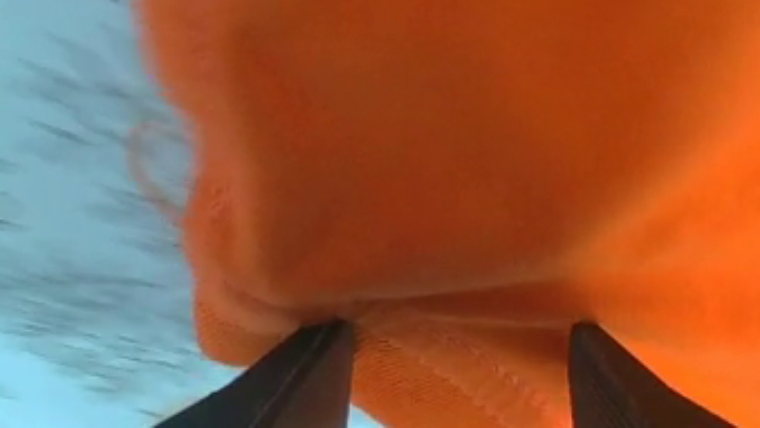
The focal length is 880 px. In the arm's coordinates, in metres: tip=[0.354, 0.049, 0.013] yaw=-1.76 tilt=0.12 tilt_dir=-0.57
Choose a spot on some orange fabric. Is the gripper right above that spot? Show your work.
Orange fabric: at (738, 25)
Spot straight below the gripper: (451, 331)
Gap right in the image: about 0.035 m
Gap up in the image: about 0.060 m
Image right, in the arm's axes = (cos(yaw), sin(yaw)) = (cos(-1.76), sin(-1.76)) = (-0.188, -0.982)
Image up, in the arm's axes = (-sin(yaw), cos(yaw)) = (0.982, -0.188)
Move = gap right * image right + gap up * image up = 0.035 * (-0.188, -0.982) + 0.060 * (0.982, -0.188) = (0.052, -0.046) m
Target = tip + move = (0.354, 0.049) + (0.052, -0.046) = (0.406, 0.003) m
Length of the move = sqrt(0.052^2 + (-0.046)^2) = 0.069 m
Lined up (within 0.02 m)? 0.069 >= 0.02, so no
